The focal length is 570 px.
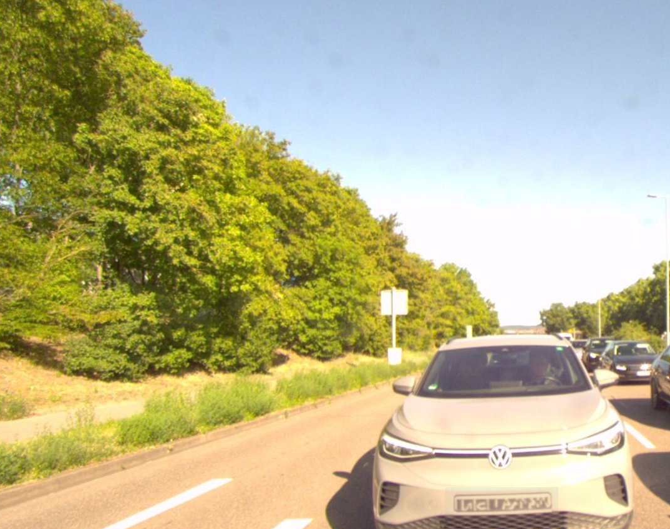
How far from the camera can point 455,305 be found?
7300 centimetres

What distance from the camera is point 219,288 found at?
75.0 feet

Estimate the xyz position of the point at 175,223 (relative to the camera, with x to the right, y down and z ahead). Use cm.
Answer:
(-365, -93, 1686)

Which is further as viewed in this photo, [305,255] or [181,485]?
[305,255]

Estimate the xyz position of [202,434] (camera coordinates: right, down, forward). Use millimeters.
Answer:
(-2110, 2961, 10758)

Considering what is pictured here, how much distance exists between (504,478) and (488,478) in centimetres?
11

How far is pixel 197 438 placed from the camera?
10.5 metres

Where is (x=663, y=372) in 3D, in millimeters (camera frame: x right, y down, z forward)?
(6236, 1970, 9563)

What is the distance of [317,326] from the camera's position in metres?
31.6

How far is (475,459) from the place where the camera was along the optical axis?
11.4ft

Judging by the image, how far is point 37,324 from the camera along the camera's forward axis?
1613 centimetres

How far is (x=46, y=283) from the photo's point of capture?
18.1m

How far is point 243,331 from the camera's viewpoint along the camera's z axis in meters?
21.9

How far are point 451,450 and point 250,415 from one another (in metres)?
9.07

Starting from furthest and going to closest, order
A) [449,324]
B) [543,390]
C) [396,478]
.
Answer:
[449,324]
[543,390]
[396,478]

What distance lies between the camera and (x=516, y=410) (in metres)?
4.26

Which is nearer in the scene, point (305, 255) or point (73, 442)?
point (73, 442)

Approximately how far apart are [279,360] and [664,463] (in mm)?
22216

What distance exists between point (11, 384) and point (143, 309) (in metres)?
3.15

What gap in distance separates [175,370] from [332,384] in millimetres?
5092

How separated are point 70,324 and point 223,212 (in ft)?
19.1

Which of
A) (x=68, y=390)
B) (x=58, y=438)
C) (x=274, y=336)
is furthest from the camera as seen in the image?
(x=274, y=336)
